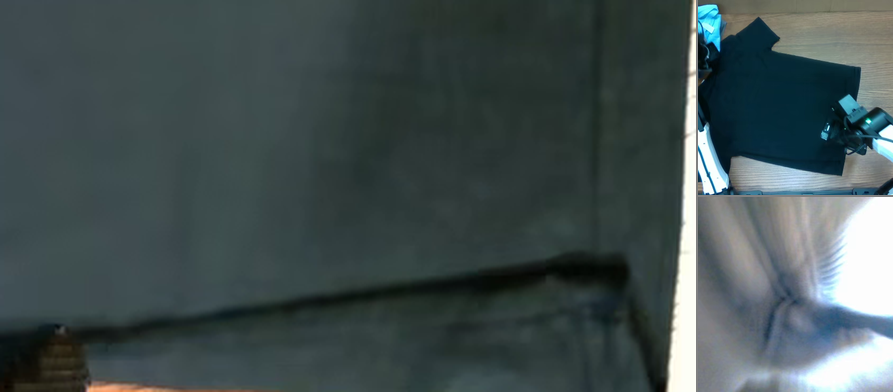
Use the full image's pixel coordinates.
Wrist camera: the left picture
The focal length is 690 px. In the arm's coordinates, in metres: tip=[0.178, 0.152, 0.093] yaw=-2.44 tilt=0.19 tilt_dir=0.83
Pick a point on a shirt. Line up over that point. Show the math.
Shirt: pixel (199, 9)
Going straight down, the gripper lands at: (476, 80)
Error right in the image ≈ -0.078 m
Error up in the image ≈ 0.015 m
Image right, in the arm's axes = (cos(yaw), sin(yaw)) = (cos(-2.44), sin(-2.44)) = (-0.764, -0.645)
Image up, in the arm's axes = (-sin(yaw), cos(yaw)) = (0.645, -0.764)
Move = error right × image right + error up × image up = -0.078 × (-0.764, -0.645) + 0.015 × (0.645, -0.764) = (0.069, 0.039) m
Target = tip + move = (0.178, 0.152) + (0.069, 0.039) = (0.247, 0.191) m
Length of the move = √(0.069² + 0.039²) = 0.079 m
Already lined up (within 0.02 m)? 0.079 ≥ 0.02, so no
